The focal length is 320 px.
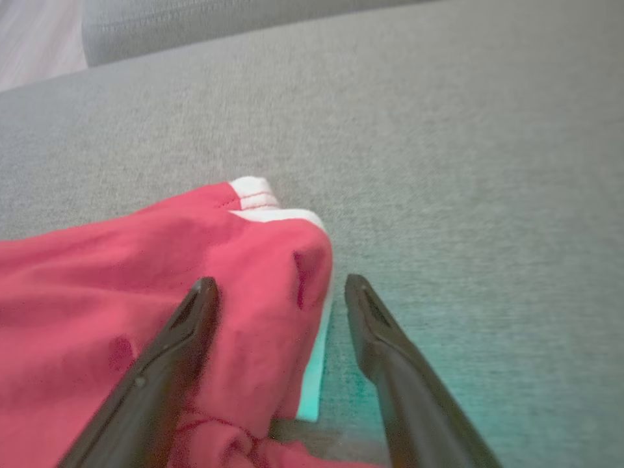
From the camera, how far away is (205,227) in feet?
0.355

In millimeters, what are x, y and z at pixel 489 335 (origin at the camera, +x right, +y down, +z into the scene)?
(62, 36, 116)

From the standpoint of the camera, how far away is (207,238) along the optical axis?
10.8cm

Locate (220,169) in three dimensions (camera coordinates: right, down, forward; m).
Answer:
(-0.046, -0.032, 0.160)

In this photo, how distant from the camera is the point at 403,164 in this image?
15.5cm

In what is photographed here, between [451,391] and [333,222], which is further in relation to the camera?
[333,222]

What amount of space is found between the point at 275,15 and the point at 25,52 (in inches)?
46.66

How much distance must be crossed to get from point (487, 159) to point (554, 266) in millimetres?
53

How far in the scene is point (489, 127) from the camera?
0.163m

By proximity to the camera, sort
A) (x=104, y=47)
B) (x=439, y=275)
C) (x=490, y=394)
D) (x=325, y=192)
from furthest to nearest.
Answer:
(x=104, y=47), (x=325, y=192), (x=439, y=275), (x=490, y=394)

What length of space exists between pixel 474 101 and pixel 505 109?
0.014m

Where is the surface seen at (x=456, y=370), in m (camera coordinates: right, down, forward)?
(0.049, 0.047, 0.111)

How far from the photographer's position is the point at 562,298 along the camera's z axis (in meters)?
0.122

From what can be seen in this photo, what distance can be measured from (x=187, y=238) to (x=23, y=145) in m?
0.177

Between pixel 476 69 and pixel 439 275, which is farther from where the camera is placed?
pixel 476 69

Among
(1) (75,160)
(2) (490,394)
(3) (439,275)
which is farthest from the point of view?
(1) (75,160)

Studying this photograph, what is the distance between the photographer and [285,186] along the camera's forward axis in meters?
0.153

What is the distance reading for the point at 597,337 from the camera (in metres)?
0.115

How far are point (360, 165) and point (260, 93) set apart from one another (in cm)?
8.0

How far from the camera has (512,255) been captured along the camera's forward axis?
0.428ft

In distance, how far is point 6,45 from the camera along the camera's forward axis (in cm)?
102.9

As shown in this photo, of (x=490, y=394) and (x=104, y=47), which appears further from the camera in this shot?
(x=104, y=47)

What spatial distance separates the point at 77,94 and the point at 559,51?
303mm
